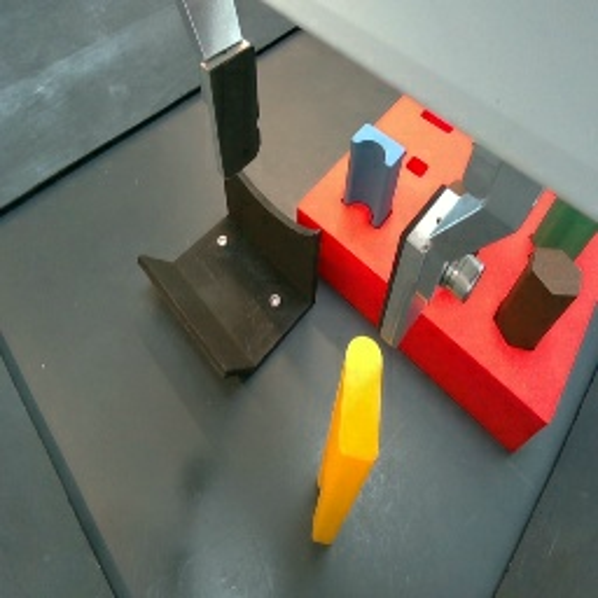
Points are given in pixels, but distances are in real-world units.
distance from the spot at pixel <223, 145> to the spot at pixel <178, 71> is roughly 14.7 inches
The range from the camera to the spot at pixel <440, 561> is 9.9 inches.
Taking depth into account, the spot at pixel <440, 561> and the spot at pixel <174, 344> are 9.6 inches apart.
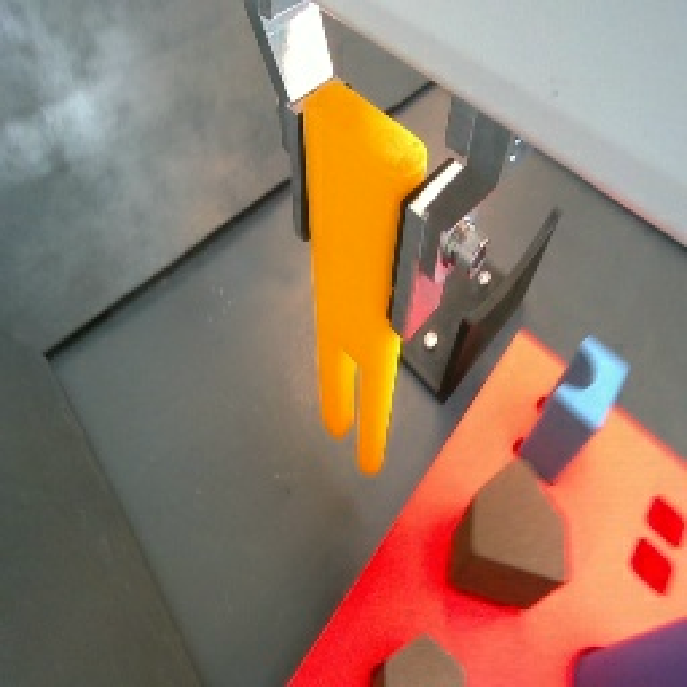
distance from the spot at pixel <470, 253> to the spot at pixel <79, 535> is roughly 9.5 inches
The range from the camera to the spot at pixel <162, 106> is 14.0 inches.
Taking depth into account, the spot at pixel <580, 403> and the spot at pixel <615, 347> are 7.4 inches apart.
